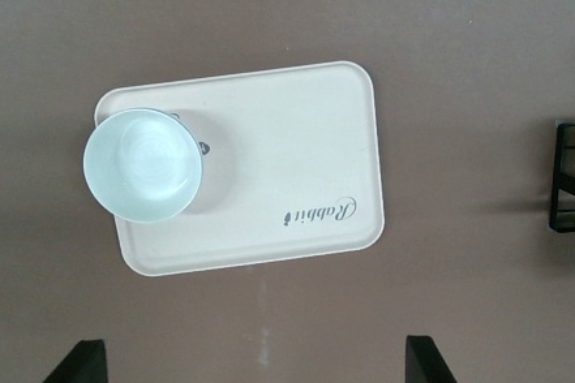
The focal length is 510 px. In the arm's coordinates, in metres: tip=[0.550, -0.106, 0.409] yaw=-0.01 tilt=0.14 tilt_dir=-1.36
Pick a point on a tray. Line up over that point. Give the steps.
Tray: pixel (300, 151)
Where the gripper would land: (269, 129)
Error right in the image ≈ 0.034 m
Error up in the image ≈ -0.027 m
Image right, in the arm's axes = (cos(yaw), sin(yaw)) = (cos(-0.01), sin(-0.01)) = (1.000, -0.010)
Image up, in the arm's axes = (-sin(yaw), cos(yaw)) = (0.010, 1.000)
Move = error right × image right + error up × image up = 0.034 × (1.000, -0.010) + (-0.027) × (0.010, 1.000) = (0.034, -0.027) m
Goal = tip + move = (0.550, -0.106) + (0.034, -0.027) = (0.584, -0.133) m
Length of the move = √(0.034² + (-0.027)²) = 0.043 m
Lined up before moving (within 0.02 m)? 0.043 ≥ 0.02, so no
